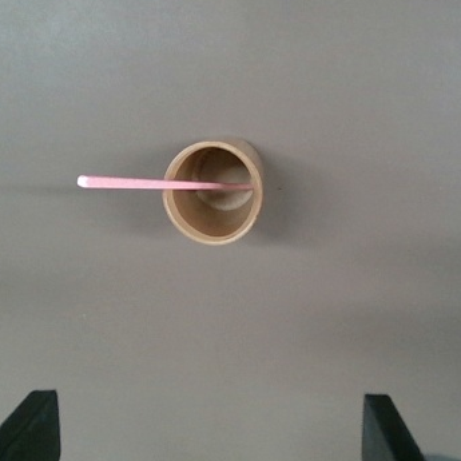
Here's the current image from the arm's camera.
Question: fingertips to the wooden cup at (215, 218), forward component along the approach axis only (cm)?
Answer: 34.0 cm

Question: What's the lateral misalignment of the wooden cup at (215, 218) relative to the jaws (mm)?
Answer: 19 mm left

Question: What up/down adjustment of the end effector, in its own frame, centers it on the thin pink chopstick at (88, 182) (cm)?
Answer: 5.9 cm up

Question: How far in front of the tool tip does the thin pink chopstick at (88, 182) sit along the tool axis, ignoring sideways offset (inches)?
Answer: 9.2 in

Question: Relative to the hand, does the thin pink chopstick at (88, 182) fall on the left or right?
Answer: left

